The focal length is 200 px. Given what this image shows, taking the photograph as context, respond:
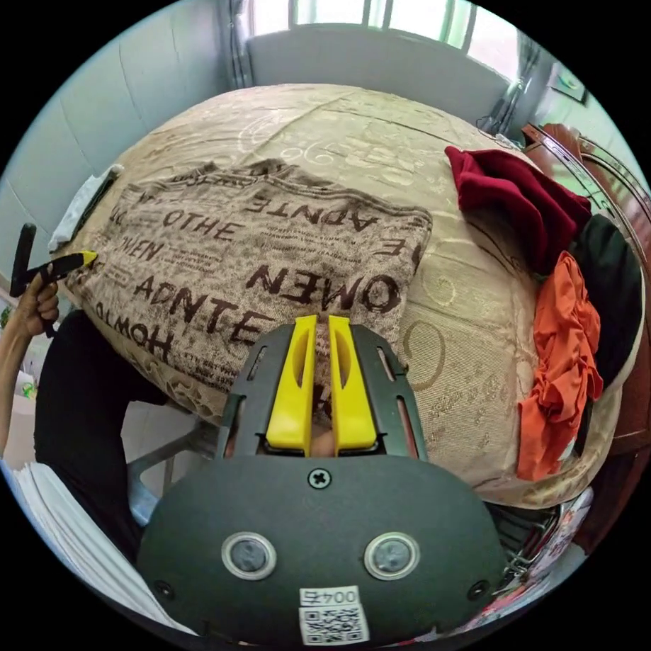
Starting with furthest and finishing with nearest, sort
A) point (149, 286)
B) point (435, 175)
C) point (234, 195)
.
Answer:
point (435, 175) > point (234, 195) > point (149, 286)

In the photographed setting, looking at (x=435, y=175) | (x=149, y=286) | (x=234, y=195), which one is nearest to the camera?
(x=149, y=286)

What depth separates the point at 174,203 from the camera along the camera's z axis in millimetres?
311

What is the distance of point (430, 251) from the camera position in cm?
31.8

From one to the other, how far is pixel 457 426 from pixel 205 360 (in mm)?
343

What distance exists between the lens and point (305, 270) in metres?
0.26

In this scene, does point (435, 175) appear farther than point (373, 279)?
Yes

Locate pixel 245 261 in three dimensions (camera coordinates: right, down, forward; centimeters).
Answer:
(-11.3, -9.1, 26.1)

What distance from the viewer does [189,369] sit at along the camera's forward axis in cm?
20.9

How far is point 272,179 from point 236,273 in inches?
8.88

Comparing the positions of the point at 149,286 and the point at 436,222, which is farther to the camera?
the point at 436,222

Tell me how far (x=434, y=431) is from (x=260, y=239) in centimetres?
36.9

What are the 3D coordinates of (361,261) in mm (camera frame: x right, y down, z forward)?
(49, -89, 264)

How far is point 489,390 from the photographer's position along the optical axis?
9.14 inches

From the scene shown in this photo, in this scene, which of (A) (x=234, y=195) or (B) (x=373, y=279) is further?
(A) (x=234, y=195)

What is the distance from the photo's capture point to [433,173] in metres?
0.43

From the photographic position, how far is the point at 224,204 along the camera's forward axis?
1.011 ft

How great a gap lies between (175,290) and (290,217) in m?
0.21

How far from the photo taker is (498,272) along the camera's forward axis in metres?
0.31

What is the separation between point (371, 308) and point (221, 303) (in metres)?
0.19

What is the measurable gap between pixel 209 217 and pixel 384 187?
1.218 ft

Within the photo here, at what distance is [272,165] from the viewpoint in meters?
0.36

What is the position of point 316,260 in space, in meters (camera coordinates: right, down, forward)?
(-0.013, -0.089, 0.265)
